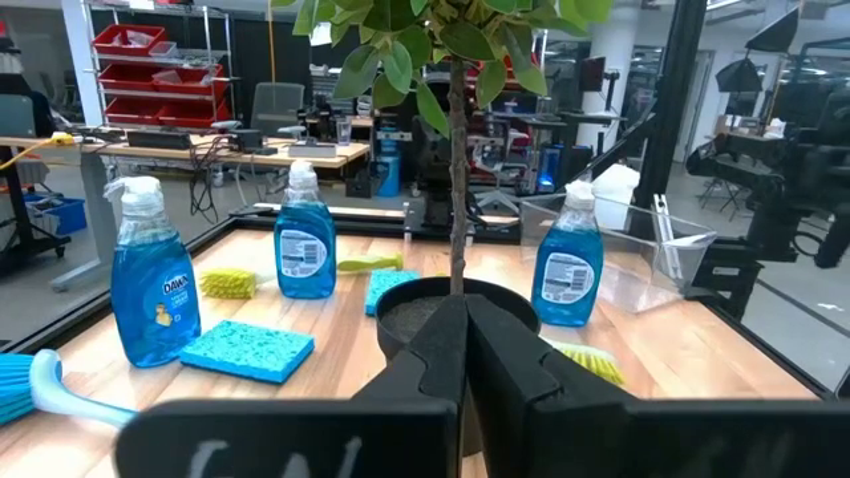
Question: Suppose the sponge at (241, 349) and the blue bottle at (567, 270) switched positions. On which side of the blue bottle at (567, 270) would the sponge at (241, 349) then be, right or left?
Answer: right

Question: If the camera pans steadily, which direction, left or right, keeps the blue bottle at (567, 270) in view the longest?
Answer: right

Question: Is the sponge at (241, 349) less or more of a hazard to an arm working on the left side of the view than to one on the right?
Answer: more

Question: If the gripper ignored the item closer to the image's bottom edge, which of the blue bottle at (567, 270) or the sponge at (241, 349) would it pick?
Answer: the blue bottle

